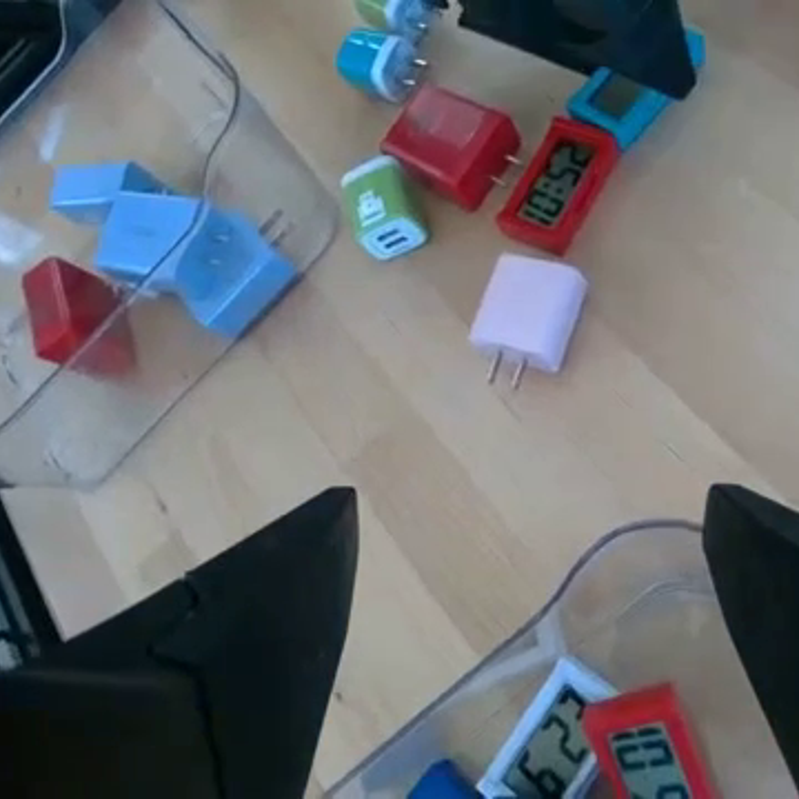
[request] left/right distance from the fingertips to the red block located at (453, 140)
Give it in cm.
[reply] About 2.1cm left.
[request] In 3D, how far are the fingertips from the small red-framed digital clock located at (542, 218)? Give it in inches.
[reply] 10.3in, roughly.
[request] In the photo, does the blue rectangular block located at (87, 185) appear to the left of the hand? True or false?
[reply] true
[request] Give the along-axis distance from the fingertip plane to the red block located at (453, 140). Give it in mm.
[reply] Roughly 288mm.
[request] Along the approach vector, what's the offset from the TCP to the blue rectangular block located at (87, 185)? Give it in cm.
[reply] 33.3cm forward.
